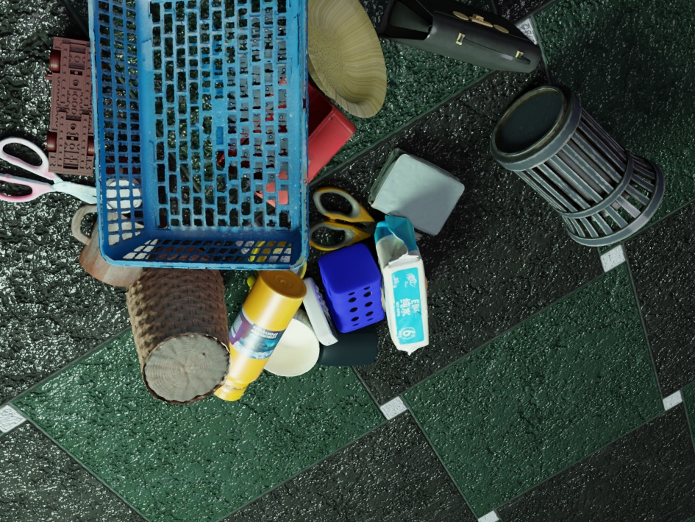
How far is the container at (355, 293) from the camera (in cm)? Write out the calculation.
Opposite edges: (340, 248), (366, 326)
Physical size ≈ 12.9 cm
Apparent size = sqrt((366 - 340)^2 + (326 - 248)^2) = 82 px
Focal length ≈ 670 px
Depth = focal length * physical size / apparent size = 670 * 12.9 / 82 = 105.4 cm
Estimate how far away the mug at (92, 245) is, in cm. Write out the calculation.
Opposite edges: (75, 212), (131, 285)
Physical size ≈ 12.8 cm
Apparent size = sqrt((131 - 75)^2 + (285 - 212)^2) = 92 px
Depth = focal length * physical size / apparent size = 670 * 12.8 / 92 = 93.2 cm
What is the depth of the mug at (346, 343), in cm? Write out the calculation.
Opposite edges: (320, 346), (377, 346)
Physical size ≈ 9.7 cm
Apparent size = 377 - 320 = 57 px
Depth = focal length * physical size / apparent size = 670 * 9.7 / 57 = 114.0 cm
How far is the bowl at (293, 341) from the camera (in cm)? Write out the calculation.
Opposite edges: (303, 311), (269, 372)
Physical size ≈ 11.5 cm
Apparent size = sqrt((303 - 269)^2 + (372 - 311)^2) = 70 px
Depth = focal length * physical size / apparent size = 670 * 11.5 / 70 = 110.1 cm
